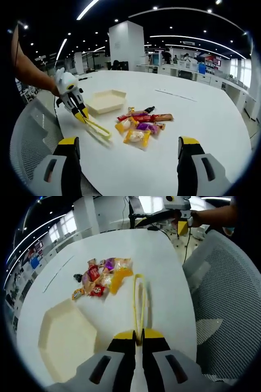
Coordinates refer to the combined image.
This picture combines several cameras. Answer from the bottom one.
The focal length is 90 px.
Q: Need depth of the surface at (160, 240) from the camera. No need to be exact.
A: 15 inches.
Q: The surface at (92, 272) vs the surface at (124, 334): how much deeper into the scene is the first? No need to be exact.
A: 5 inches.
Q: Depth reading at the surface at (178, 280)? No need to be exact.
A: 8 inches.
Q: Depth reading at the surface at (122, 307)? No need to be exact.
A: 7 inches.
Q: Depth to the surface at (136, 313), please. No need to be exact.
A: 6 inches.
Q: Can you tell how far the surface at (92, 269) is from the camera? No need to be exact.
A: 10 inches.
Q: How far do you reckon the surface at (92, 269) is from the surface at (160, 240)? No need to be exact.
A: 15 inches.
